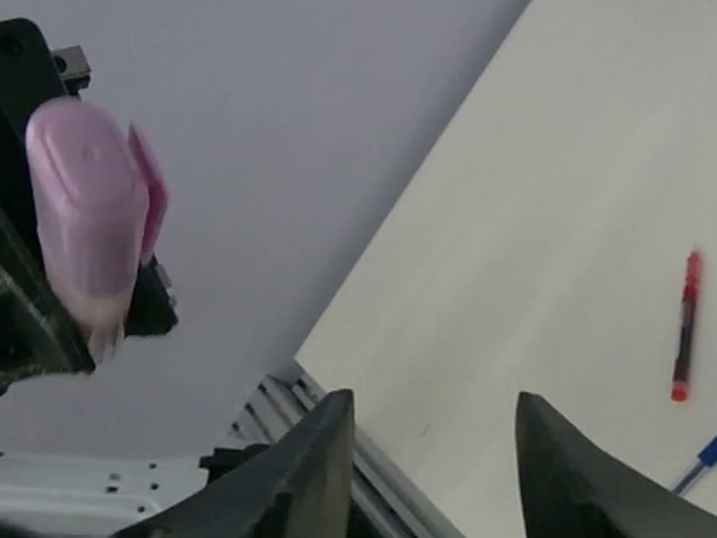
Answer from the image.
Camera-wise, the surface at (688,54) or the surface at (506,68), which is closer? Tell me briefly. It looks like the surface at (688,54) is nearer.
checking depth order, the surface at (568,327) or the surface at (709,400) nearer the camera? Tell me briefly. The surface at (709,400), by the look of it.
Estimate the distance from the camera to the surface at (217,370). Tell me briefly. Maybe 854 millimetres.
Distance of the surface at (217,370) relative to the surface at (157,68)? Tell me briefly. It comes to 350 millimetres.
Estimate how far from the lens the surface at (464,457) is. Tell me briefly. 549 millimetres from the camera.
